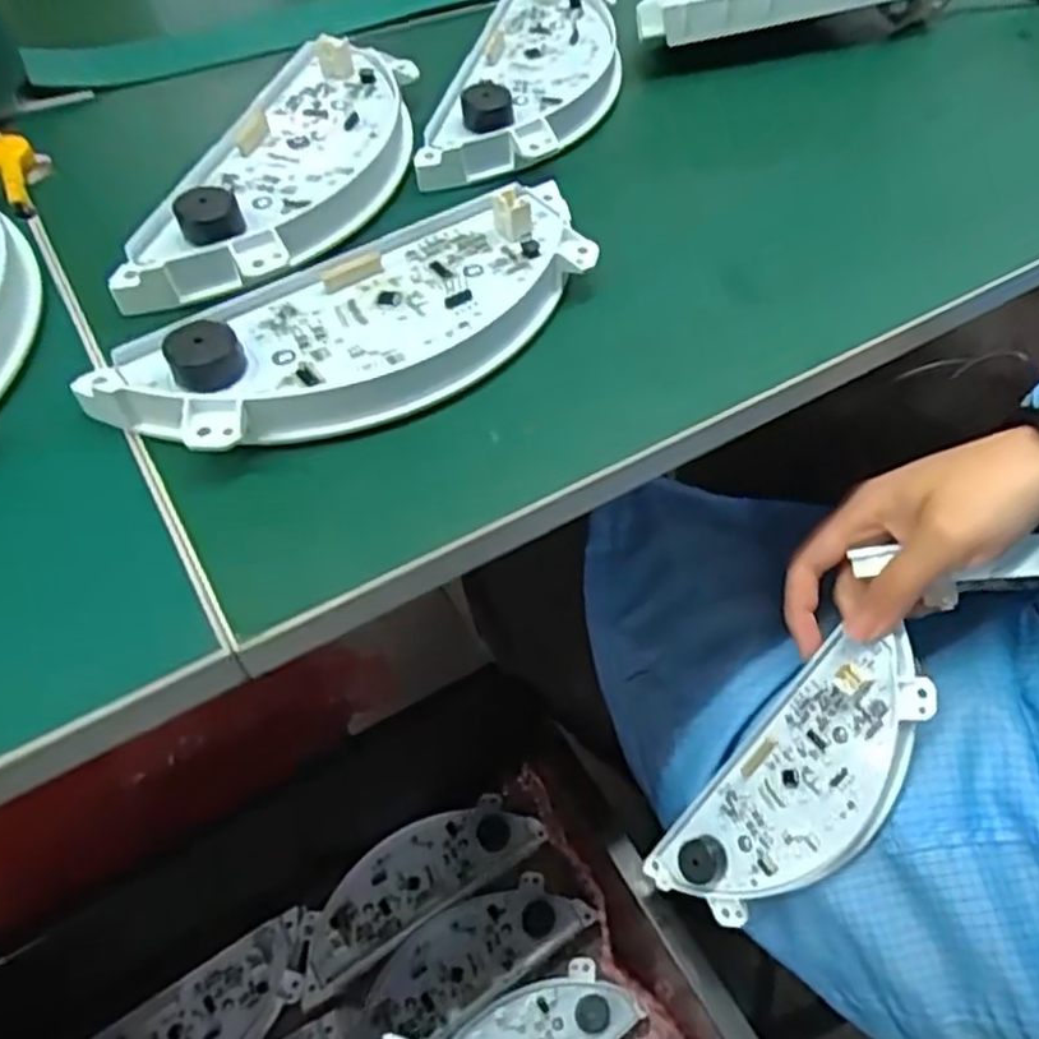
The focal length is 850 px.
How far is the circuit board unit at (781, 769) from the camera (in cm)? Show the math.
Edge pixels: (903, 627), (687, 895)
True size: about 15.8 cm
Size in pixels = sqrt((903 - 687)^2 + (895 - 627)^2) = 344 px
Depth = focal length * true size / size in pixels = 850 * 15.8 / 344 = 39.0 cm
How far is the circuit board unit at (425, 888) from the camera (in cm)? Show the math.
Edge pixels: (300, 1001), (543, 828)
True size: about 20.3 cm
Size in pixels = sqrt((543 - 300)^2 + (1001 - 828)^2) = 298 px
Depth = focal length * true size / size in pixels = 850 * 20.3 / 298 = 57.9 cm
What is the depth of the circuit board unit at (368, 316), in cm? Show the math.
Edge pixels: (124, 431), (589, 240)
True size: about 16.8 cm
Size in pixels = sqrt((589 - 124)^2 + (431 - 240)^2) = 503 px
Depth = focal length * true size / size in pixels = 850 * 16.8 / 503 = 28.4 cm
